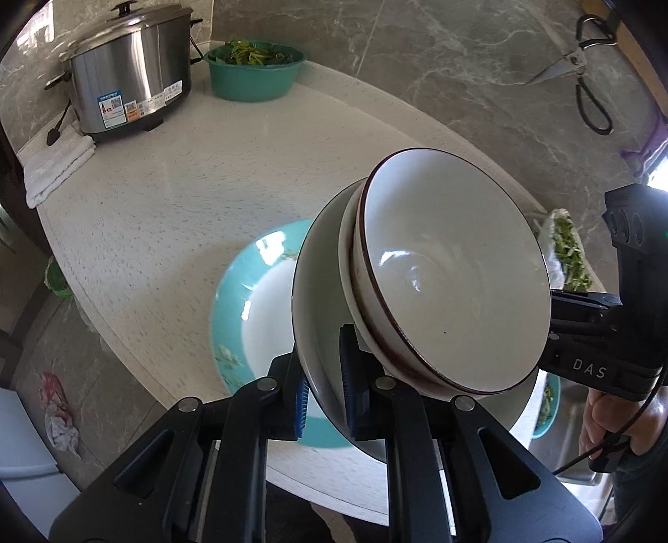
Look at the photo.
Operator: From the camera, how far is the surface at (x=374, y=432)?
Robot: approximately 66 mm
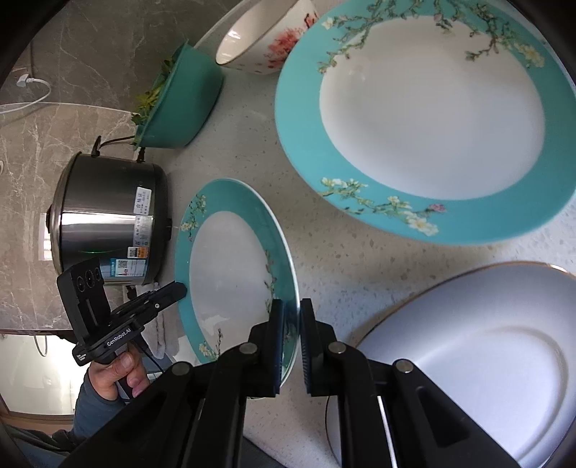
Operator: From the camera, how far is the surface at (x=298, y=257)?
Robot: approximately 153 mm
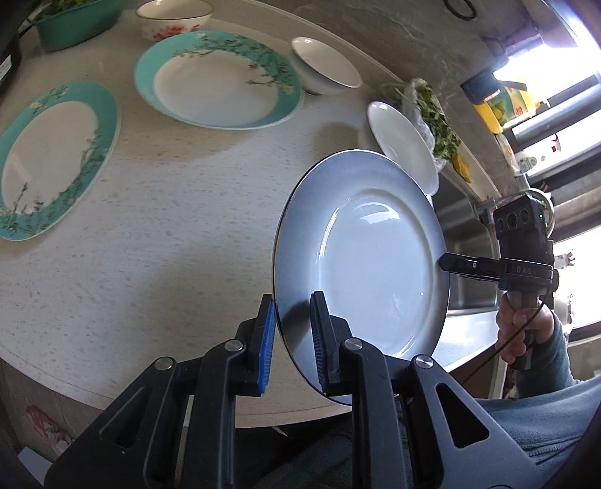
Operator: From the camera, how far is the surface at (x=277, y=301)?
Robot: approximately 110 mm
